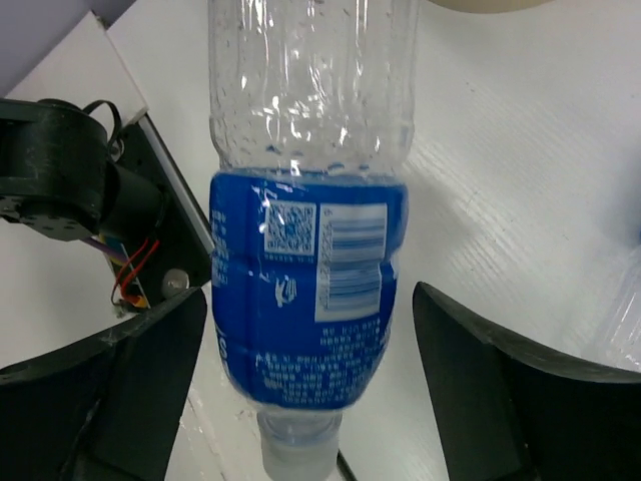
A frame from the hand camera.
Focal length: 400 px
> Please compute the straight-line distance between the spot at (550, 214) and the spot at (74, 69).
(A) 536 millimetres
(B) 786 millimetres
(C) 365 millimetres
(A)
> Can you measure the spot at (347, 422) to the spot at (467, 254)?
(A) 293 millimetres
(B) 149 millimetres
(B)
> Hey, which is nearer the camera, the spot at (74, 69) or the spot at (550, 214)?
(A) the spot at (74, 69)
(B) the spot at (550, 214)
(B)
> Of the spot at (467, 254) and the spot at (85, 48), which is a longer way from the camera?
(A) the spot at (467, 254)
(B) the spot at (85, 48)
(B)
